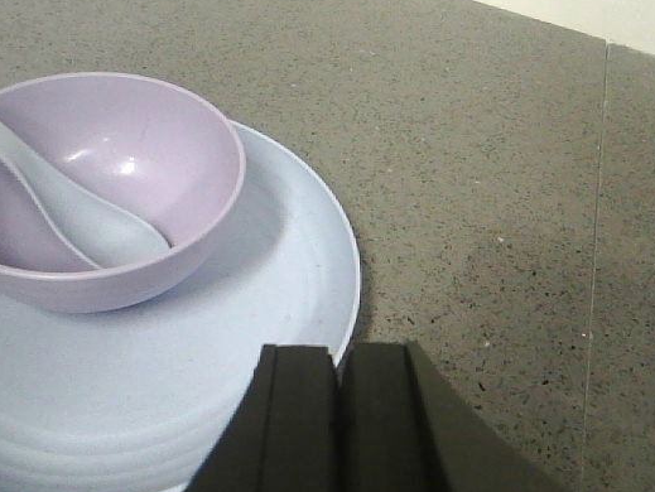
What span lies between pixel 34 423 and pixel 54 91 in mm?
159

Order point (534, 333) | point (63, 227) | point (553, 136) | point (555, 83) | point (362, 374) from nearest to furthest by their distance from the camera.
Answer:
1. point (362, 374)
2. point (63, 227)
3. point (534, 333)
4. point (553, 136)
5. point (555, 83)

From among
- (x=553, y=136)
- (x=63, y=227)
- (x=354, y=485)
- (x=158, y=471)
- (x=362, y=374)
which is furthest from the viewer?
(x=553, y=136)

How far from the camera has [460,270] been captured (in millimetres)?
347

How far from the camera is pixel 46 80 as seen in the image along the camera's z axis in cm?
30.8

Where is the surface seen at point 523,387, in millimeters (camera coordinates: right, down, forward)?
(95, 69, 305)

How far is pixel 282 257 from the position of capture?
0.32 m

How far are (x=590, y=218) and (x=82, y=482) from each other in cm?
31.8

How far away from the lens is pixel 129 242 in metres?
0.31

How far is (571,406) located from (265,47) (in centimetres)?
32.9

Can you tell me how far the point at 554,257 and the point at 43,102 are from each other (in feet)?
0.95

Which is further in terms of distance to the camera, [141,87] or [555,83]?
[555,83]

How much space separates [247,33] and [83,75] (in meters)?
0.19

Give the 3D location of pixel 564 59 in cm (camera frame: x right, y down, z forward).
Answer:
(20.1, -15.8, 52.4)

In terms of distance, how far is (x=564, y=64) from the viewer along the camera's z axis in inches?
20.42

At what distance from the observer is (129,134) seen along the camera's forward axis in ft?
1.08

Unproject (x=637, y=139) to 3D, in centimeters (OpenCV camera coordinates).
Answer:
(23.0, -7.9, 46.1)

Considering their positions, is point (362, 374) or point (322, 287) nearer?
point (362, 374)

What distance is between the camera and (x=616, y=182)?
42.2cm

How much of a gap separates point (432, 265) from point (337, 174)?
0.09 metres

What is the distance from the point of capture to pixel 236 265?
12.52 inches

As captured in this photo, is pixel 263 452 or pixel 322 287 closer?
pixel 263 452

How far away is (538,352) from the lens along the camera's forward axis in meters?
0.32
